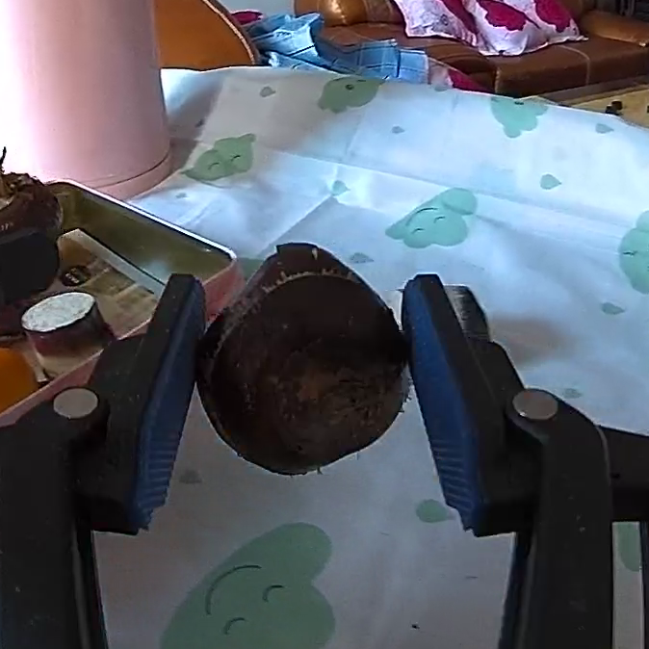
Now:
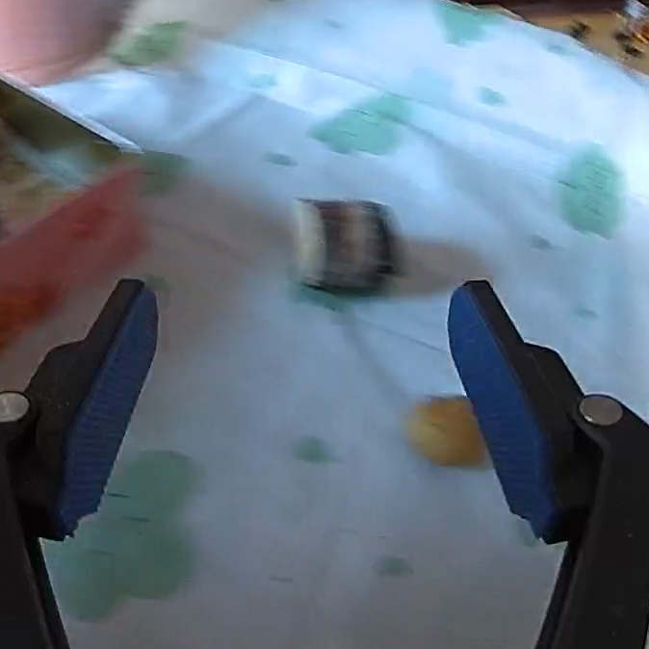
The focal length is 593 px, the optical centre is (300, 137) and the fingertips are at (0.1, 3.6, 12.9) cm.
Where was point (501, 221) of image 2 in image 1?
[572, 293]
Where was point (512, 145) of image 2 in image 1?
[574, 223]
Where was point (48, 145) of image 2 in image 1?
[141, 256]
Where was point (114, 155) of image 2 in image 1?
[208, 260]
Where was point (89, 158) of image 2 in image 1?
[183, 265]
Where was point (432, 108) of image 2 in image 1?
[496, 197]
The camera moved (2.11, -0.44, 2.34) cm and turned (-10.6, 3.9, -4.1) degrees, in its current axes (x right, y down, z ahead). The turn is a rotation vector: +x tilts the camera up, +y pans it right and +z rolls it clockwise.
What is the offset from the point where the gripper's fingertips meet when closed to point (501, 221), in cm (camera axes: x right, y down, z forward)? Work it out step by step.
Match in image 1: (572, 293)
Lens distortion: too large to triangulate
Estimated depth ≈ 29.9 cm
Right of the camera ≈ 10.6 cm
Down from the camera ≈ 4.5 cm
From the fingertips = (right, down, depth) - fingertips = (10.6, 4.5, 29.9) - (0.1, 3.6, 12.9) = (10.5, 0.9, 17.0) cm
Between the fingers? no
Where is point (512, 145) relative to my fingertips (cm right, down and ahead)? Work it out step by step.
Match in image 1: (574, 223)
Lens distortion: too large to triangulate
Estimated depth ≈ 35.0 cm
Right of the camera ≈ 13.1 cm
Down from the camera ≈ 0.5 cm
From the fingertips = (right, down, depth) - fingertips = (13.1, 0.5, 35.0) - (0.1, 3.6, 12.9) = (13.0, -3.1, 22.1) cm
Between the fingers? no
